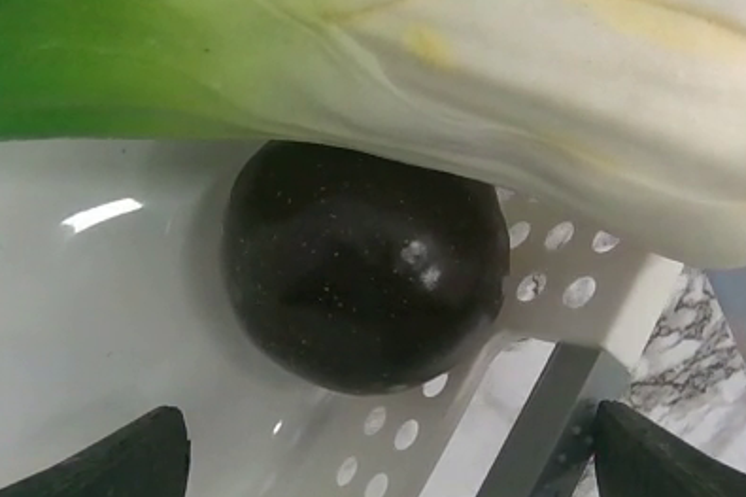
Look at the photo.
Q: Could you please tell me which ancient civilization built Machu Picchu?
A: Machu Picchu was built by the Inca civilization.
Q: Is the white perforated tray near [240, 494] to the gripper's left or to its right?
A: The answer is left.
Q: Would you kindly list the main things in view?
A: A leafy vegetable, a dark round fruit, a perforated container and gripper fingers.
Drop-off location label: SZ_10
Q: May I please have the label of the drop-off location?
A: SZ_10
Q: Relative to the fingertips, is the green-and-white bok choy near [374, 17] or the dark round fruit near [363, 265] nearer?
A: Should be the dark round fruit.
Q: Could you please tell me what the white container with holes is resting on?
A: It is resting on a surface with a white and grey marbled pattern.
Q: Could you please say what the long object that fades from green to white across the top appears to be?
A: It appears to be a leafy vegetable such as bok choy.
